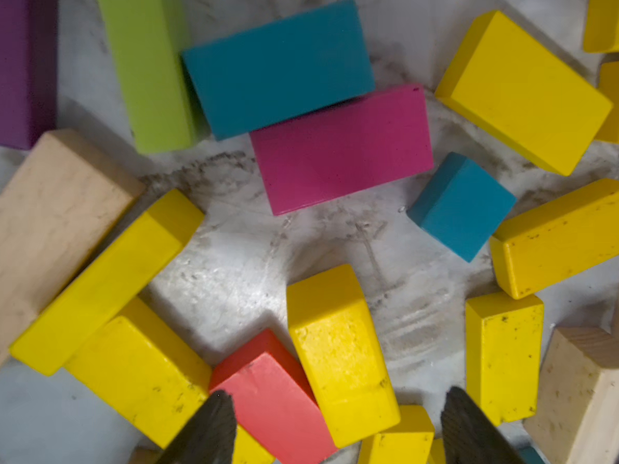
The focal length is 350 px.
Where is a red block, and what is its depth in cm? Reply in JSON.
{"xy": [272, 402], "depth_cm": 14.3}
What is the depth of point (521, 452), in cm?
19.6
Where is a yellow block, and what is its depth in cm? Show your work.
Position in the image: (340, 353)
Edges: (304, 370), (379, 342)
Apparent size = √((379 - 304)² + (370 - 342)²) = 80 px
True size ≈ 2.8 cm
Distance from the camera = focal length · true size / apparent size = 350 · 2.8 / 80 = 12.2 cm
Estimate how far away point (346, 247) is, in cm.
14.6
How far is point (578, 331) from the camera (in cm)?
17.5
